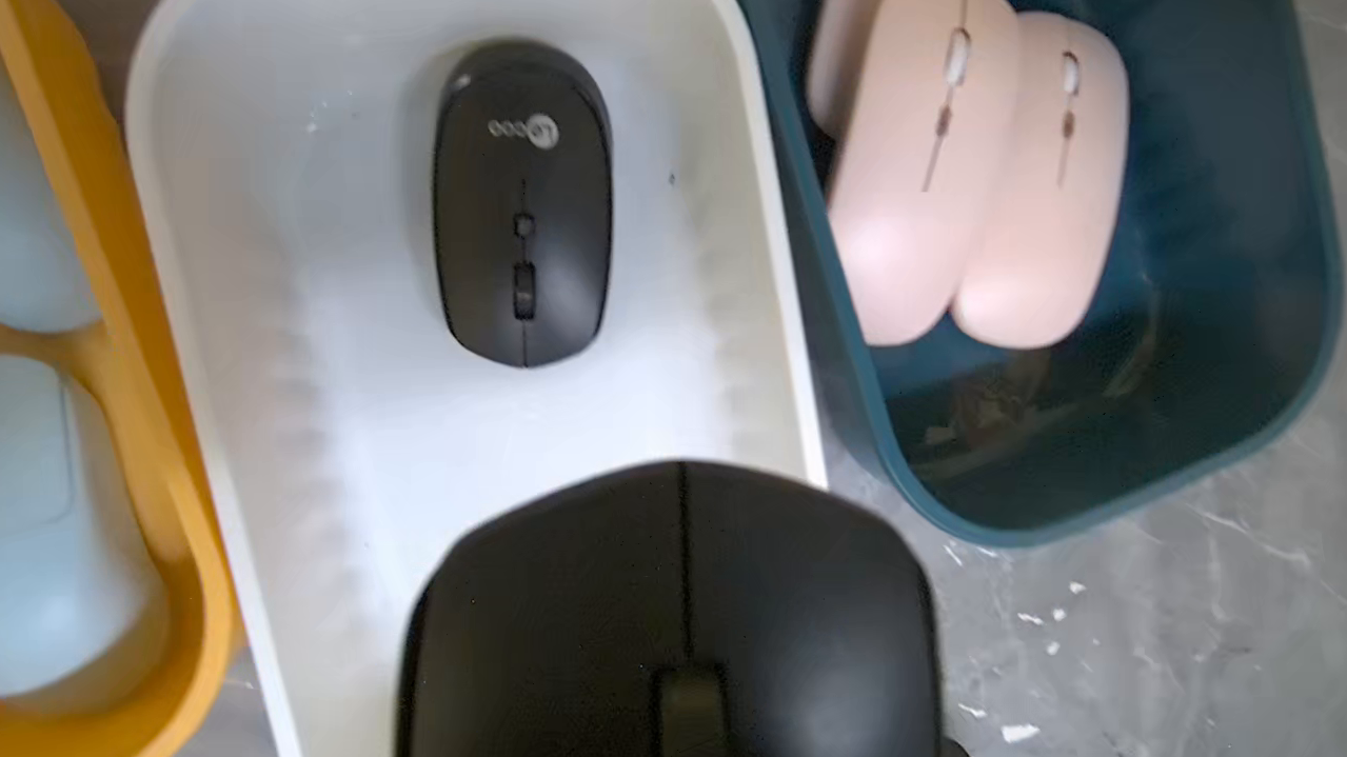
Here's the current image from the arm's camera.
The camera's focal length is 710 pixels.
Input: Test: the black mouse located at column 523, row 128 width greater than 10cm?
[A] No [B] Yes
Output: [A]
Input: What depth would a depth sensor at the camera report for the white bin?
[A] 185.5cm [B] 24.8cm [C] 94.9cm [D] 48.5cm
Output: [B]
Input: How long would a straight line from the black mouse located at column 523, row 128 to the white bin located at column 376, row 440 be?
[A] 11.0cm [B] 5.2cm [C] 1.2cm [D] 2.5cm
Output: [A]
